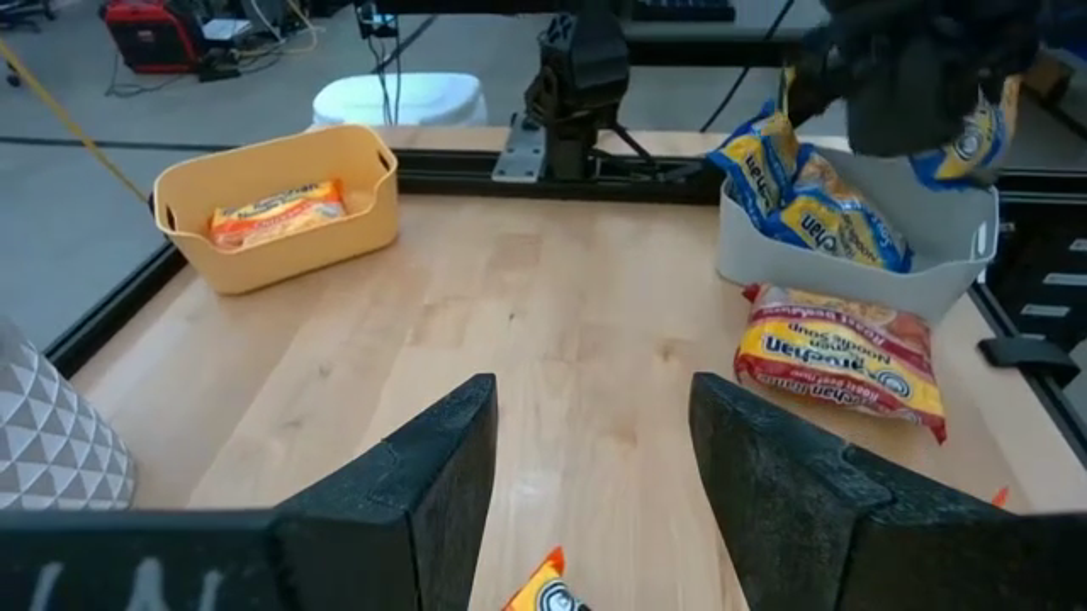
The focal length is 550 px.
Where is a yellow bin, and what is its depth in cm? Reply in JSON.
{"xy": [225, 179], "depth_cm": 53.8}
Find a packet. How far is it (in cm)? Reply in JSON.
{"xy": [833, 350], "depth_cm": 37.0}
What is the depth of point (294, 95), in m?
3.05
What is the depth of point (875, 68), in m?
0.31
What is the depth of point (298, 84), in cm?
318.2
